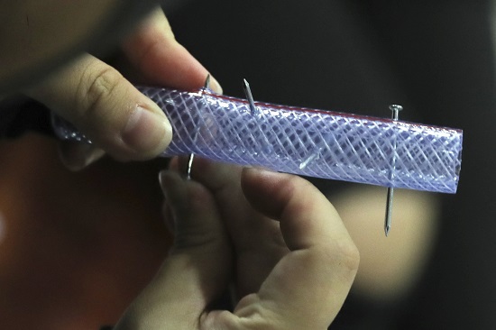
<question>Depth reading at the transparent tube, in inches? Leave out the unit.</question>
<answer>11.8</answer>
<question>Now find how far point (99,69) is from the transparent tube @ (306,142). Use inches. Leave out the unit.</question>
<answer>2.8</answer>
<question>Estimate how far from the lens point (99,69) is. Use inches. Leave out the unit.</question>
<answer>12.0</answer>
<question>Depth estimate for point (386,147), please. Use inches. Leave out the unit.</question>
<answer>11.8</answer>
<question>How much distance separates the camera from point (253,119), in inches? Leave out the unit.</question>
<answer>11.9</answer>
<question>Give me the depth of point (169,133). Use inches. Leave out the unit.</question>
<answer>12.0</answer>
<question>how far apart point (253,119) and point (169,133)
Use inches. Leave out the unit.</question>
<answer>1.1</answer>
